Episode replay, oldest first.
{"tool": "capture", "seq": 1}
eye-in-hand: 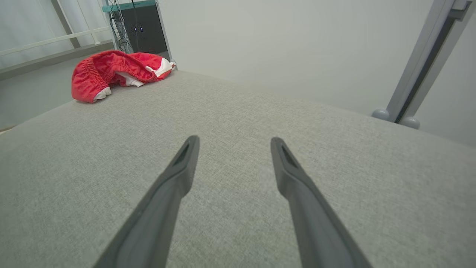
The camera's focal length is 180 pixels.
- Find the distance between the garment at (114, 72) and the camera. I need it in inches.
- About 15.0 inches.
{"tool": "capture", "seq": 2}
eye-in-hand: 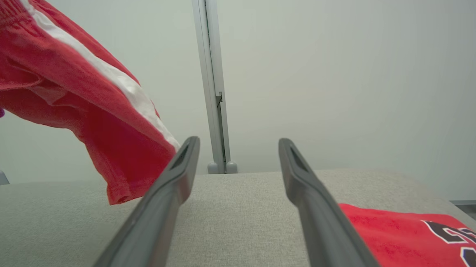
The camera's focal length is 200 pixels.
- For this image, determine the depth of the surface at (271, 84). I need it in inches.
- About 24.9 inches.
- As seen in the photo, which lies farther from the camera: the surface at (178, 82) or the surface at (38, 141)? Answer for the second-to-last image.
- The surface at (178, 82).
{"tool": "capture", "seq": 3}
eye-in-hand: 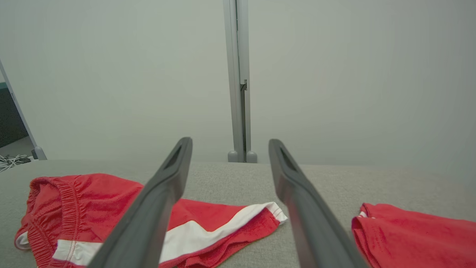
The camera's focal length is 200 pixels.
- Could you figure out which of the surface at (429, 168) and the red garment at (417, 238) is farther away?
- The surface at (429, 168).
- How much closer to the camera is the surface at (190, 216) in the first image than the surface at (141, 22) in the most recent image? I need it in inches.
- 17.7 inches.
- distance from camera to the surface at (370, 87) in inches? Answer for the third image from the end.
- About 19.0 inches.
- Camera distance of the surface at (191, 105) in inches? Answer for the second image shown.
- About 26.9 inches.
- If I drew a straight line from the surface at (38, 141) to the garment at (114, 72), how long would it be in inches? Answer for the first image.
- About 7.5 inches.
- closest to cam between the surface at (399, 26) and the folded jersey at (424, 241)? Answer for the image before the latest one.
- The folded jersey at (424, 241).
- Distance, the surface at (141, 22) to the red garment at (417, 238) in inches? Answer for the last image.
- About 31.1 inches.
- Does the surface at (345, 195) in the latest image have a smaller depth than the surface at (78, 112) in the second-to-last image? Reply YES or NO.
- NO.
